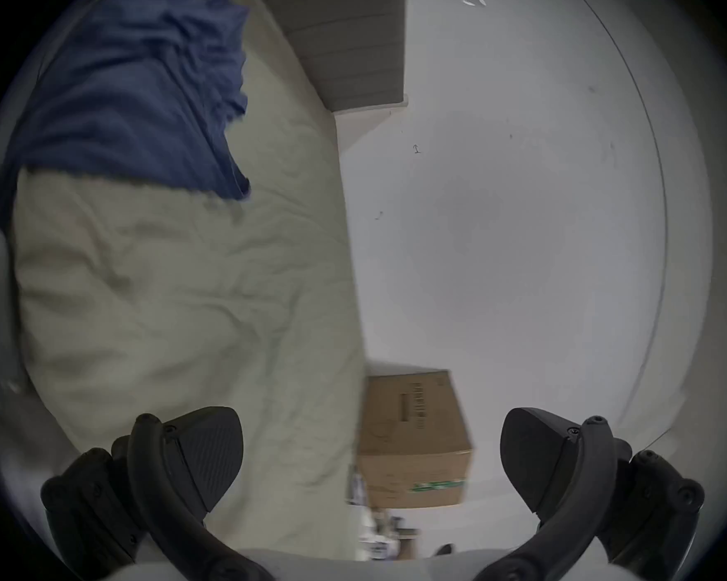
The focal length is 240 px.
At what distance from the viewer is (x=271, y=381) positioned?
1.125ft

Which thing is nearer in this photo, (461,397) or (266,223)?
(266,223)

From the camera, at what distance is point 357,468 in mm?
764

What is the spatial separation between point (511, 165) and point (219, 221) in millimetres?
1328

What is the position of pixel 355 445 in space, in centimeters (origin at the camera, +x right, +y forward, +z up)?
(-3.6, 79.1, -60.8)

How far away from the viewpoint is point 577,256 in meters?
0.986

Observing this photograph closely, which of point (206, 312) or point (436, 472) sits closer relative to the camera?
point (206, 312)

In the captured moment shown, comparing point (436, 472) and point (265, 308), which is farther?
point (436, 472)

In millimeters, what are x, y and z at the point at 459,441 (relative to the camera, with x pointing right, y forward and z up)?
(398, 796, -632)

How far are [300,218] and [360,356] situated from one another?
754mm

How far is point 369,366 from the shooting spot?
1.277 m

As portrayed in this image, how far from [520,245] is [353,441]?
1225 mm

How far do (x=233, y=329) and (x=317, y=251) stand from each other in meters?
0.388

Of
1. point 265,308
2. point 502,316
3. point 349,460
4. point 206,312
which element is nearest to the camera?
point 206,312

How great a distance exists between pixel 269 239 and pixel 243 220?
0.074m

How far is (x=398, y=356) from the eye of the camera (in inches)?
51.22

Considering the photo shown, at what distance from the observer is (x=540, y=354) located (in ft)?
3.748

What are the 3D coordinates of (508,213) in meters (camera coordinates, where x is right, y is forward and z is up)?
(0.748, 1.029, 0.411)

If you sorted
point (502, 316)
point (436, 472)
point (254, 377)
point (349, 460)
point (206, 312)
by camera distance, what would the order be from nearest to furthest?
point (206, 312), point (254, 377), point (349, 460), point (436, 472), point (502, 316)

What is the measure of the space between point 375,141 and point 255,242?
103.1 centimetres

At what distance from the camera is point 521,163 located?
95.1cm

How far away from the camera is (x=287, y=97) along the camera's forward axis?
0.404 meters

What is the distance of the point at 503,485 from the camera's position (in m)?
1.420
